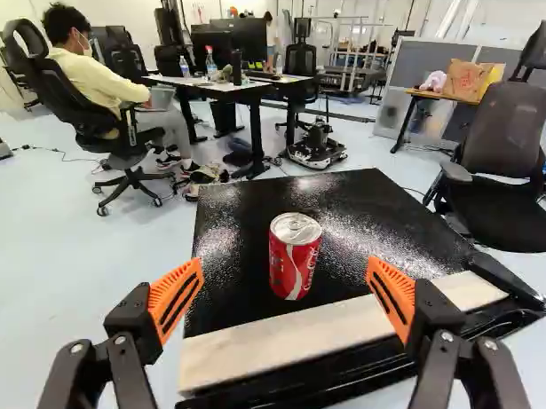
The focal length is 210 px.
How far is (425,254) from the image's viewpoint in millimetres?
327

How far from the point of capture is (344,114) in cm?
423.9

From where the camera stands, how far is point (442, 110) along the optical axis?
2665 millimetres

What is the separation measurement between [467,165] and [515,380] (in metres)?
1.423

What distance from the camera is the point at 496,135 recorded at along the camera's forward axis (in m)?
1.024

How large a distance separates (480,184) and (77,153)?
387.5cm

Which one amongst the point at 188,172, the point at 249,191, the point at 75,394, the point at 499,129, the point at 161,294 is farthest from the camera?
the point at 188,172

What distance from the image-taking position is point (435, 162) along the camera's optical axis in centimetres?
254.8

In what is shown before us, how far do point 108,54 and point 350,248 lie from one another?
122.37 inches

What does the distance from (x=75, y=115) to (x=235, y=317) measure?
5.333 ft

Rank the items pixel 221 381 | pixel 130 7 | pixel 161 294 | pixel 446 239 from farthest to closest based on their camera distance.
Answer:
pixel 130 7 > pixel 446 239 > pixel 221 381 > pixel 161 294

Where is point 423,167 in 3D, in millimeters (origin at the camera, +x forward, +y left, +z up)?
(2442, -1787, 444)

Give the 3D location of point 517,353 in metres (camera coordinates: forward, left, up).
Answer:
(0.846, -1.150, -0.700)

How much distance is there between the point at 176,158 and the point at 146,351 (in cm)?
251.1

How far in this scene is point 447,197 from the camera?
1.108m

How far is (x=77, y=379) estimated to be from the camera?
3.42 inches

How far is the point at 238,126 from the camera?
3556 mm

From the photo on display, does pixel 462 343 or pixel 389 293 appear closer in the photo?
pixel 462 343

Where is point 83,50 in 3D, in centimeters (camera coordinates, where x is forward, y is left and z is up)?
(119.0, 101.6, 82.7)

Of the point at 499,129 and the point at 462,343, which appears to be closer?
the point at 462,343

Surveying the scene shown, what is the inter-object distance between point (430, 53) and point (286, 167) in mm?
2193

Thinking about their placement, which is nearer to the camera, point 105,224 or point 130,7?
point 105,224

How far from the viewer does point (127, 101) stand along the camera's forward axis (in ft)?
4.523
